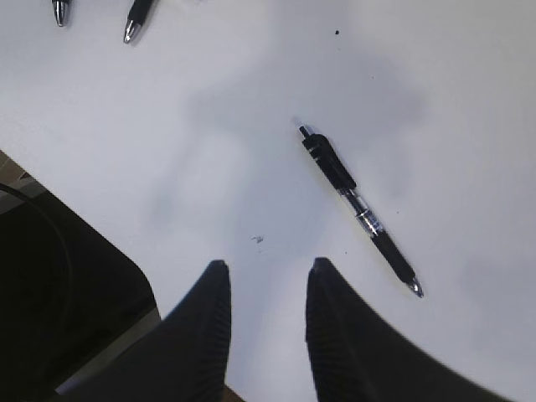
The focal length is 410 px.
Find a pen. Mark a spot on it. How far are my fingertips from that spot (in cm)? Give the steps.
Where the fingertips would meet: pixel (265, 271), depth: about 12.1 cm
Pen: pixel (316, 144), depth: about 28.9 cm
Ahead = object depth - fingertip depth = 28.9 - 12.1 = 16.8 cm
Right of the fingertips: about 3.5 cm
Down from the fingertips: about -5.4 cm
Straight-line distance = sqrt(ahead^2 + right^2 + down^2) = sqrt(16.8^2 + 3.5^2 + (-5.4)^2) = 18.0 cm
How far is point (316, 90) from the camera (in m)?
0.298
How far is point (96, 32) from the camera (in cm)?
30.3
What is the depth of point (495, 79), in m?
0.294
